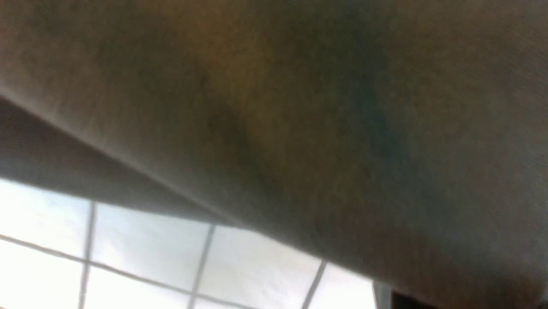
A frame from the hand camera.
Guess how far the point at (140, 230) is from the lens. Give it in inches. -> 6.5
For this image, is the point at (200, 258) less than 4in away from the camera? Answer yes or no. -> no
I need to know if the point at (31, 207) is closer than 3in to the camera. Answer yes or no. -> no
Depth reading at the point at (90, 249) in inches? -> 6.7
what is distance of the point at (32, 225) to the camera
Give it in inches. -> 6.6
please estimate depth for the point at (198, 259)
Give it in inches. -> 6.6
